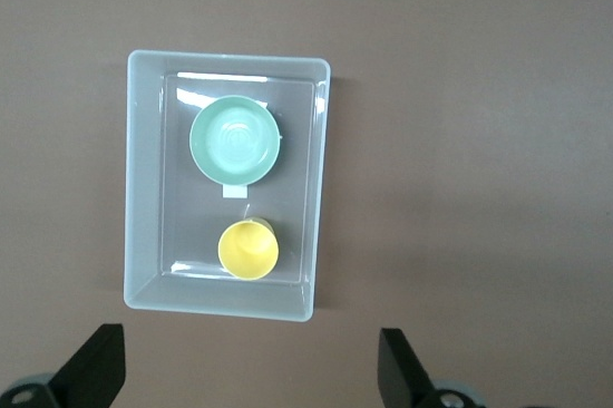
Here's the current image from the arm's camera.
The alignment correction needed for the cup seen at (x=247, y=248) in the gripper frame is 0.033 m to the left and 0.053 m down.
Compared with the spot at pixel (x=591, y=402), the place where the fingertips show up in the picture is higher.
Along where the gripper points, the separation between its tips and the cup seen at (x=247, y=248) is 0.410 m.
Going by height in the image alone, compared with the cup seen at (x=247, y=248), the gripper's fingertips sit lower.
